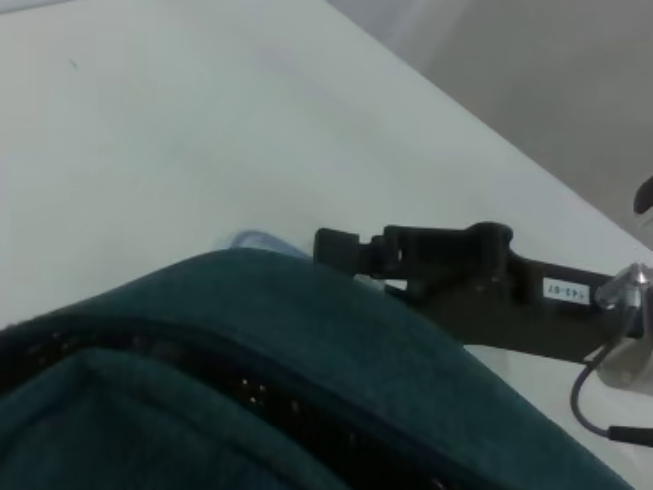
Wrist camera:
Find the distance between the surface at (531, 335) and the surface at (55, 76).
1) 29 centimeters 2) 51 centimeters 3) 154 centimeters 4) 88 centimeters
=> 1
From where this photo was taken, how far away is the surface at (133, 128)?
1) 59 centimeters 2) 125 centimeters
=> 1
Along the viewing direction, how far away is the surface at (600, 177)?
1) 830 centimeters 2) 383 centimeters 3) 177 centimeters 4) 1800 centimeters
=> 3
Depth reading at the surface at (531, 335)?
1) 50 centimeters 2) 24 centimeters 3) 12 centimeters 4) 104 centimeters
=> 1
